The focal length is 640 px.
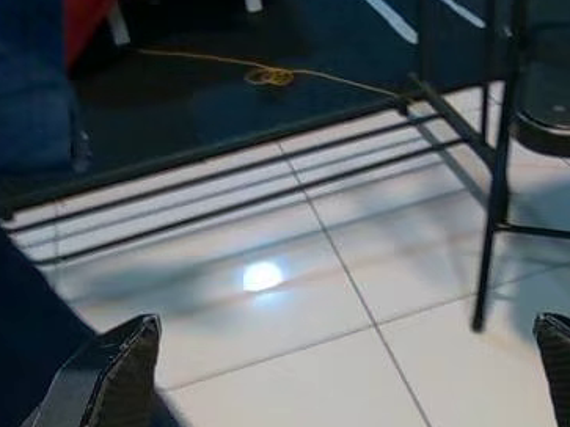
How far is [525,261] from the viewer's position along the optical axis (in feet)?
3.499

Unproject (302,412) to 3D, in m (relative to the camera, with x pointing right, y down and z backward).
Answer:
(0.025, 0.288, -0.906)

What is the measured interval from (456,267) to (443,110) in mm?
341

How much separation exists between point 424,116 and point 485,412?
0.755 m

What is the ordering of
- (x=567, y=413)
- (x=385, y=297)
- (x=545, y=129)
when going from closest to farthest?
(x=567, y=413) < (x=545, y=129) < (x=385, y=297)

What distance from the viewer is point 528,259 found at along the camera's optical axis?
1068 mm

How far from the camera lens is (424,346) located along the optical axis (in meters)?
0.962

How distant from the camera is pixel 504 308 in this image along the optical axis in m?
0.995

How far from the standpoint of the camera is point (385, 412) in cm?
88.6

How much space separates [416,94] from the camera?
4.890 ft

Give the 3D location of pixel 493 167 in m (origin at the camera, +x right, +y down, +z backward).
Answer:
(0.302, -0.066, -0.916)

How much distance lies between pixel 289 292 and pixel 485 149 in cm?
42.7

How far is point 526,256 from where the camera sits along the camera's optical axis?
1.072 metres

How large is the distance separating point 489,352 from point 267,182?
624mm

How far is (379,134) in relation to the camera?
4.724 ft

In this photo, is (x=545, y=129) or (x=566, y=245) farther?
(x=566, y=245)

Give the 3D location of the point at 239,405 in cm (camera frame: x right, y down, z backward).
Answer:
(-6.7, 28.5, -92.9)

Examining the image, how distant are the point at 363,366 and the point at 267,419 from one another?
165 millimetres

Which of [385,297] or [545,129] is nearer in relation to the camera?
[545,129]

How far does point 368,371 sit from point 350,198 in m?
0.435

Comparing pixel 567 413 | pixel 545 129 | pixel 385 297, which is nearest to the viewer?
pixel 567 413

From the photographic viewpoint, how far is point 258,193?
1354 mm
